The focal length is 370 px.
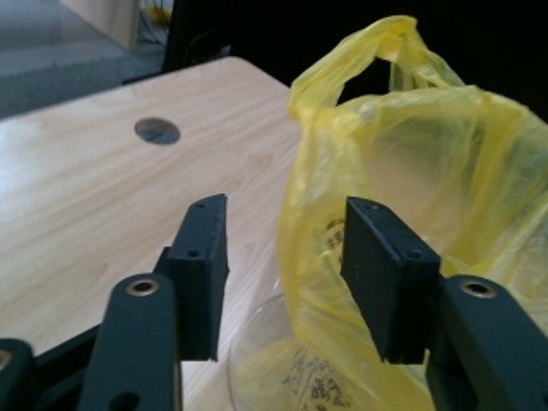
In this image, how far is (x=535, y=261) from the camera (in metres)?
0.171

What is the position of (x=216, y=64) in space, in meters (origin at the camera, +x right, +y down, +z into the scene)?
(-0.086, -0.210, 0.547)

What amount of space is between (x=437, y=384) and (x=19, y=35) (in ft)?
6.840

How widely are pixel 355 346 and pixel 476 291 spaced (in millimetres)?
65

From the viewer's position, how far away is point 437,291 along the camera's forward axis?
7.4cm

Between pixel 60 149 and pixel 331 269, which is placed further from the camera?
pixel 60 149

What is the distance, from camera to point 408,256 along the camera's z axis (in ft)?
0.244

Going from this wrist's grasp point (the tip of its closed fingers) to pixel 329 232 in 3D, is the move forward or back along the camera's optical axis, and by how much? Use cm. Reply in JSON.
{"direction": "forward", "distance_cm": 2.3}

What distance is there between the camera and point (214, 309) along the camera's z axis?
81mm

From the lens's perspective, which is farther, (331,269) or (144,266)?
(144,266)

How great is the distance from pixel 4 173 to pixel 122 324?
0.308 m

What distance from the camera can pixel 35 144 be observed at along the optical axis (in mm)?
324

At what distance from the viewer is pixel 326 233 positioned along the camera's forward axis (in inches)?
5.39

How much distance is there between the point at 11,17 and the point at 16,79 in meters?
0.546

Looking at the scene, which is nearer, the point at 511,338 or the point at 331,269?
the point at 511,338

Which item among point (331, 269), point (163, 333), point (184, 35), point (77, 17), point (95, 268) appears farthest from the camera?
point (77, 17)

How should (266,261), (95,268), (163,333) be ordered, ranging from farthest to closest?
1. (266,261)
2. (95,268)
3. (163,333)

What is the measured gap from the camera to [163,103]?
1.427ft

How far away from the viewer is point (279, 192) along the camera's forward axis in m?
0.393

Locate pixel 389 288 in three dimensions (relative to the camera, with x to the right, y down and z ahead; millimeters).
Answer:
(23, 17, 77)

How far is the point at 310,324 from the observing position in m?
0.138

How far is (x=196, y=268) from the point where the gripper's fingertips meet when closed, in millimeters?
45

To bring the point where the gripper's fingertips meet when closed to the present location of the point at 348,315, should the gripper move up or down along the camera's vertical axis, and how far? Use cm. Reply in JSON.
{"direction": "down", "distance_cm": 2.9}

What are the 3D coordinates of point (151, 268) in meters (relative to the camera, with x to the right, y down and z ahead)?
(-0.094, 0.048, 0.278)

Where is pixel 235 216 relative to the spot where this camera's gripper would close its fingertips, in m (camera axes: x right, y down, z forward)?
(-0.040, 0.003, 0.232)

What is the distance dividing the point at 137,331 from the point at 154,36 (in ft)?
7.166

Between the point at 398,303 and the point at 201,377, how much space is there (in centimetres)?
19.9
